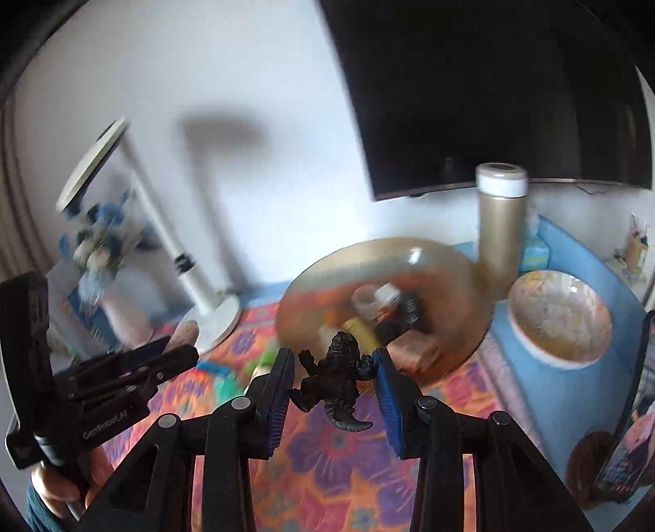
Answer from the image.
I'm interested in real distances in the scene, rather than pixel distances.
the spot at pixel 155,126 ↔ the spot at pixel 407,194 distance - 454 mm
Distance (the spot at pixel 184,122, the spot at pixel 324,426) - 502 mm
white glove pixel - not in this picture
